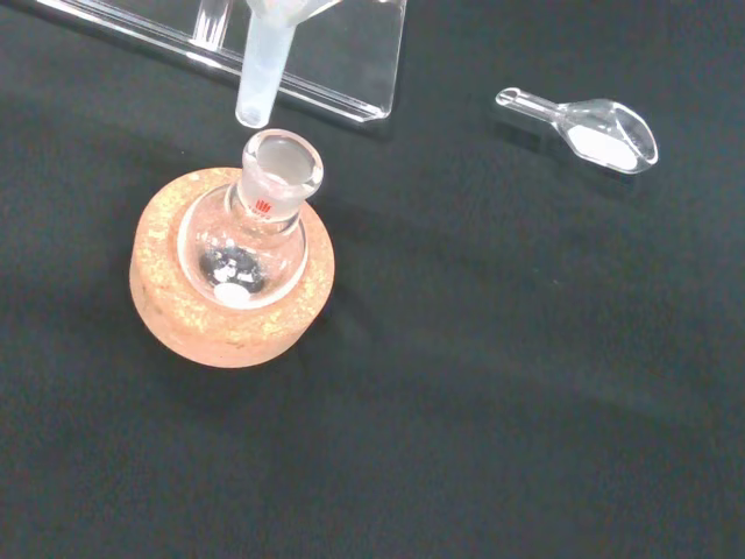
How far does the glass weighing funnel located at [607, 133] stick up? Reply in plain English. As it sits, the glass weighing funnel located at [607, 133] is 2.2 cm tall.
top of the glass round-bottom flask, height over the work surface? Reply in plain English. Measured up from the work surface, the highest point of the glass round-bottom flask is at 9.1 cm.
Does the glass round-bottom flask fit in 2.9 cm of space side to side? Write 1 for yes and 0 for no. 0
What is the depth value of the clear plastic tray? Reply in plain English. The range from the camera to the clear plastic tray is 38.4 cm.
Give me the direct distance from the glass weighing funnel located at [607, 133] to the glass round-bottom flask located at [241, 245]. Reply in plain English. The vector from the glass weighing funnel located at [607, 133] to the glass round-bottom flask located at [241, 245] has a length of 25.9 cm.
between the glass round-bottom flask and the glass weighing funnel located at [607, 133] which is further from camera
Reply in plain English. Checking the glass round-bottom flask against the glass weighing funnel located at [607, 133], the farther from the camera turns out to be the glass weighing funnel.
